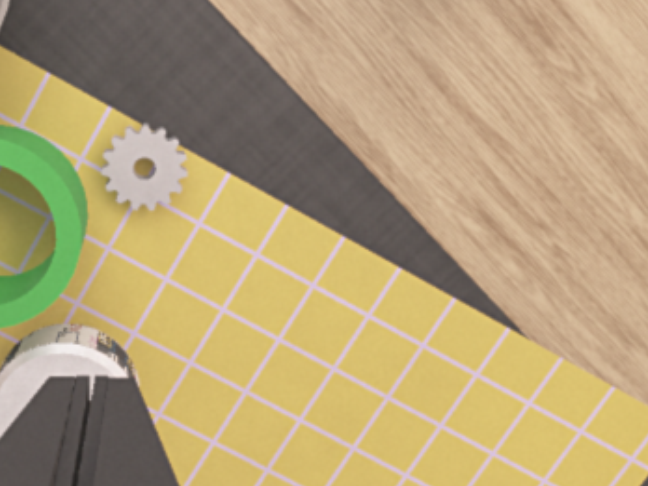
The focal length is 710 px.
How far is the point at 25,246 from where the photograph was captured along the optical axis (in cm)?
38.4

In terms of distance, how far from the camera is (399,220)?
435 millimetres

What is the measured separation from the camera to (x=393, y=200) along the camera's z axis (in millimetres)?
431

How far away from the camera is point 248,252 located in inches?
16.44

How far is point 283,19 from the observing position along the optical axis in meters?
0.989

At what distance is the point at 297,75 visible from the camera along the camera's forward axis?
101.6cm

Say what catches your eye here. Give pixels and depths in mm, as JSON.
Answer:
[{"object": "gear", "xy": [149, 183], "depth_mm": 380}]
